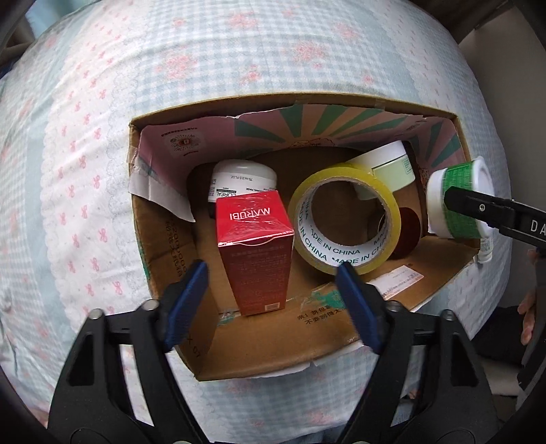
Which direction, right or left from the camera's perspective, does the yellow tape roll travel if someone pushes it directly toward the white jar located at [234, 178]?
(A) left
(B) right
Answer: A
To crop this photo so the yellow tape roll is cut out but the white jar stays in, which side should be trimmed: left or right?
(A) right
(B) left
Answer: A
A horizontal line sweeps up the photo from the bottom edge. Which of the yellow tape roll or the white jar does it touch first?
(A) the yellow tape roll
(B) the white jar
Answer: A
